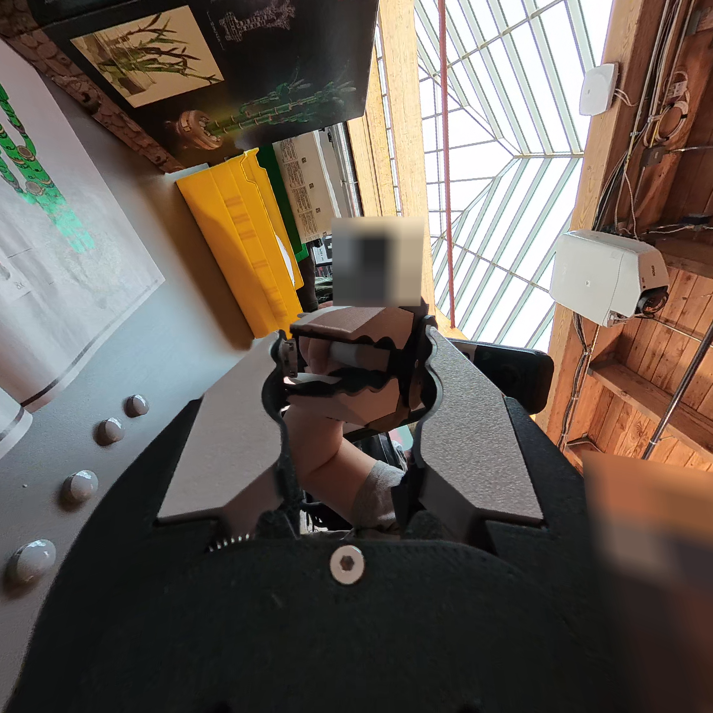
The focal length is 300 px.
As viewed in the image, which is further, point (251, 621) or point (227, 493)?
point (227, 493)

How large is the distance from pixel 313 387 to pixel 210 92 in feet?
1.038

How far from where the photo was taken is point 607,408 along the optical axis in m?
3.318

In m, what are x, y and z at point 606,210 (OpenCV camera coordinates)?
(1.828, -1.070, 2.190)

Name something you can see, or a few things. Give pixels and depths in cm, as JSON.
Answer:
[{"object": "yellow bin", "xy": [239, 239], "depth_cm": 44.8}, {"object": "black set box", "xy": [215, 69], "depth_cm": 25.6}]

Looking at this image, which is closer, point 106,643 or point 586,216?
point 106,643

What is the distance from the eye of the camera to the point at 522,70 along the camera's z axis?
445.5 cm

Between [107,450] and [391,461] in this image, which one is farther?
[391,461]

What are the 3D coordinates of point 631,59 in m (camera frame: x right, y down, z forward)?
(1.598, -1.727, 1.738)

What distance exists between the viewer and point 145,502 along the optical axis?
6.4 centimetres

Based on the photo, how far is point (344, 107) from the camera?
354 mm

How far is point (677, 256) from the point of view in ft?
6.702

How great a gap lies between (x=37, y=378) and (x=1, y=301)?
40mm

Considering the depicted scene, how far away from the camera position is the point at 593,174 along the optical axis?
215.5 centimetres

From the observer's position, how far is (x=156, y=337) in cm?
26.6

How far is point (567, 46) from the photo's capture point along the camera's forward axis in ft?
12.188

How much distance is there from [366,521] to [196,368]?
12.07 inches

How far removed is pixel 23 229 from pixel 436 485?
253 millimetres
